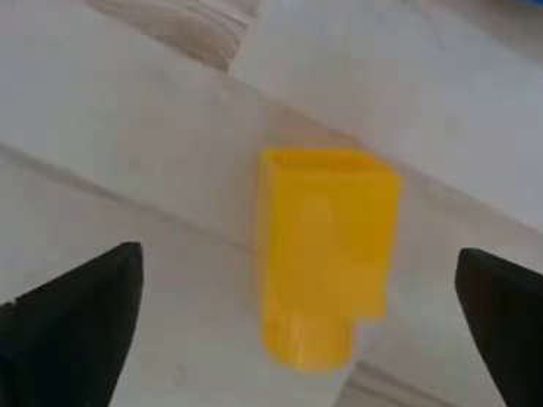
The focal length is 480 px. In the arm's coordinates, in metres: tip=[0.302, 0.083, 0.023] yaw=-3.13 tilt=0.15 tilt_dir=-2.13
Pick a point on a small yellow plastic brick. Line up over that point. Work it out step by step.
Small yellow plastic brick: pixel (327, 188)
Going straight down, the gripper lands at: (299, 254)
Gap right in the image ≈ 0.006 m
Gap up in the image ≈ 0.016 m
Image right, in the arm's axes = (cos(yaw), sin(yaw)) = (cos(-3.13), sin(-3.13)) = (-1.000, -0.012)
Image up, in the arm's axes = (-sin(yaw), cos(yaw)) = (0.012, -1.000)
Move = gap right × image right + gap up × image up = 0.006 × (-1.000, -0.012) + 0.016 × (0.012, -1.000) = (-0.006, -0.016) m
Target = tip + move = (0.302, 0.083) + (-0.006, -0.016) = (0.296, 0.067) m
Length of the move = √((-0.006)² + (-0.016)²) = 0.017 m
Already lined up (within 0.02 m)? 0.017 < 0.02, so yes
